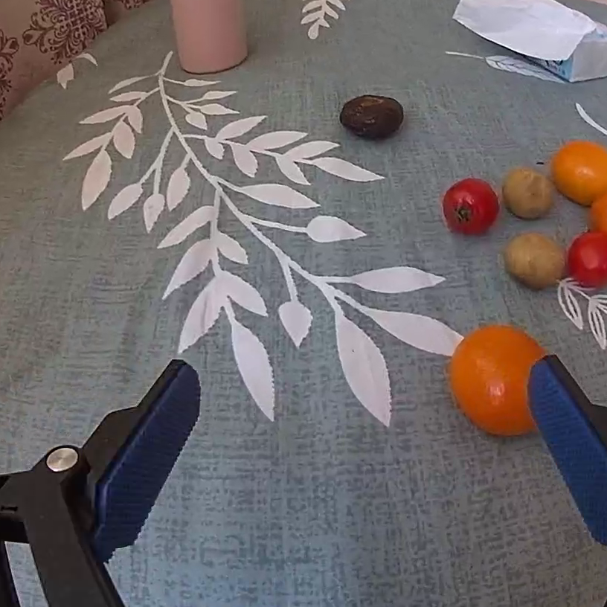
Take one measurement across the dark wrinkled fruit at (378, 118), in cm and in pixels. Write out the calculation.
True size ≈ 4.0 cm
Edge pixels: (341, 110), (402, 124)
Size in the image = √((402 − 341)² + (124 − 110)²) = 63 px
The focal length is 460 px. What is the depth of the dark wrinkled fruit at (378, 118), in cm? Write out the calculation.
Distance = focal length × true size ÷ size in the image = 460 × 4.0 ÷ 63 = 29.2 cm
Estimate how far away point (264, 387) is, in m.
0.168
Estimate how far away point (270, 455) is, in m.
0.146
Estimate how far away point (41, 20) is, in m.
0.404
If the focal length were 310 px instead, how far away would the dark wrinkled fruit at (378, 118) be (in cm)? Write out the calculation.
Distance = focal length × true size ÷ size in the image = 310 × 4.0 ÷ 63 = 19.7 cm
